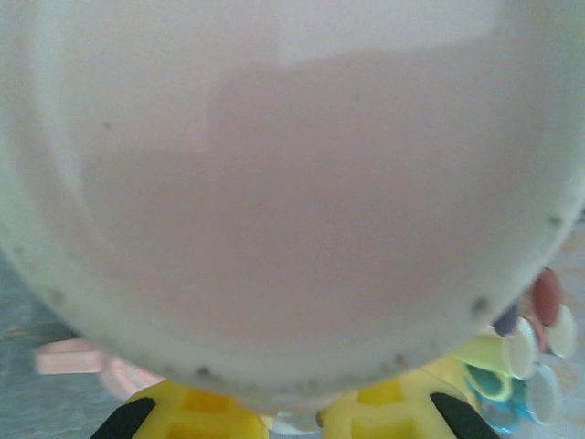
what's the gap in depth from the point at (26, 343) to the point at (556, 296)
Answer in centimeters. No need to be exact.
24 centimeters

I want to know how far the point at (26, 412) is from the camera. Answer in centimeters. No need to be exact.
29 centimeters

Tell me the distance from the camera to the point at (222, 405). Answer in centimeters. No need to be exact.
6 centimeters

